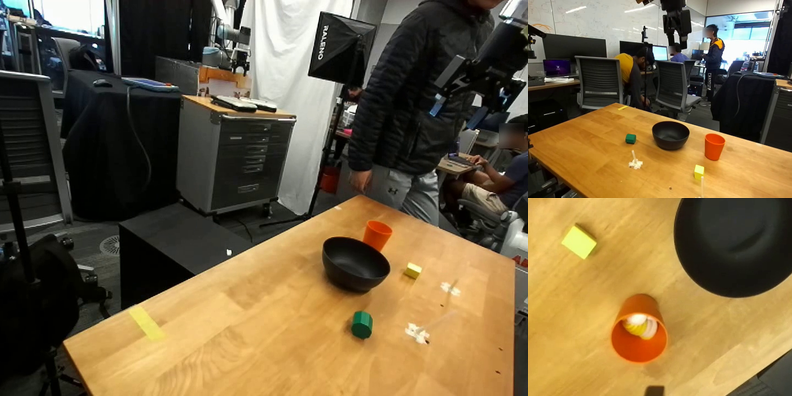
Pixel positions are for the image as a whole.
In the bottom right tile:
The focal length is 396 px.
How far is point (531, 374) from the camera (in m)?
0.638
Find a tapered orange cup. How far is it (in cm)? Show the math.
Location: (639, 351)
Opposite edges: (626, 299), (647, 362)
Size in pixels = sqrt((647 - 626)^2 + (362 - 299)^2) = 66 px
Physical size: about 9.2 cm
Distance from the camera = focal length * physical size / size in pixels = 396 * 9.2 / 66 = 55.2 cm
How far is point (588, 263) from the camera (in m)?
0.547
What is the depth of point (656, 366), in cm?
65.2
